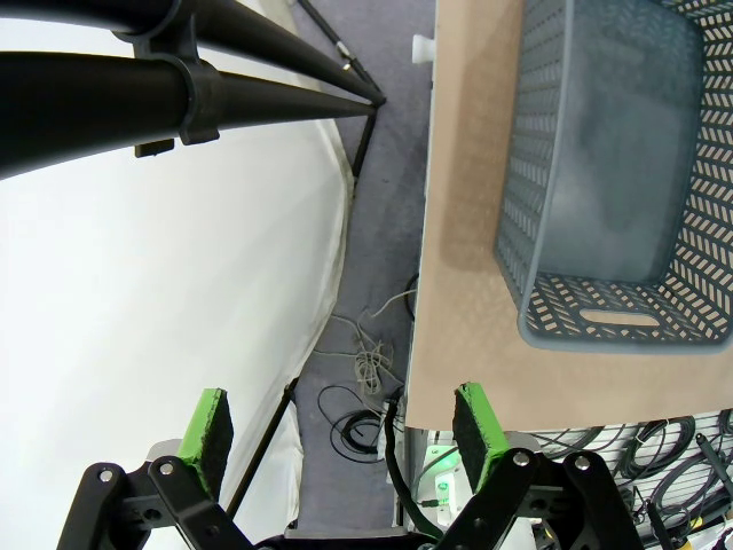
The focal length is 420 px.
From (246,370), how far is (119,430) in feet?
1.270

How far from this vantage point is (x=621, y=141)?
0.311 meters

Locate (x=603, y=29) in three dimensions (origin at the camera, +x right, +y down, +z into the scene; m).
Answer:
(0.215, -0.223, 0.272)

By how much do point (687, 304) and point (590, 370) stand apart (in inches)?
5.39

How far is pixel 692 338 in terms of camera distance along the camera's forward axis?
262mm

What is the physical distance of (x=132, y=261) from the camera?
365 millimetres

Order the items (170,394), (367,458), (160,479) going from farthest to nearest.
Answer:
(367,458), (170,394), (160,479)

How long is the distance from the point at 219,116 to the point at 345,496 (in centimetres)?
192.0

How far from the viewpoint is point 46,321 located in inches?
10.44

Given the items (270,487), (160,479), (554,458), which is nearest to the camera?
(160,479)

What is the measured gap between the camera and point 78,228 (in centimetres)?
29.7

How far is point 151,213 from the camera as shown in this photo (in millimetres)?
390

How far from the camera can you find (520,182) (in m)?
0.286

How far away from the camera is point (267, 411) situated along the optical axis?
1.128 metres

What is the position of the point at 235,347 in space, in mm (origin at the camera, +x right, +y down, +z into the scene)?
(-199, 105, 647)

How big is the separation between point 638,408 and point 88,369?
24.02 inches

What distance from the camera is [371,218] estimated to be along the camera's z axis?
1264 millimetres

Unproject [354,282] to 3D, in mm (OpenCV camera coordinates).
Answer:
(-14, -1, 1348)

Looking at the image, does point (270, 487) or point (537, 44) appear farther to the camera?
point (270, 487)

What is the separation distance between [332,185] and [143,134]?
0.979 m

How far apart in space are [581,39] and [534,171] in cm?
15.8

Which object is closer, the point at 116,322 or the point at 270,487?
the point at 116,322

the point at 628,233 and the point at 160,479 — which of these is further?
the point at 628,233
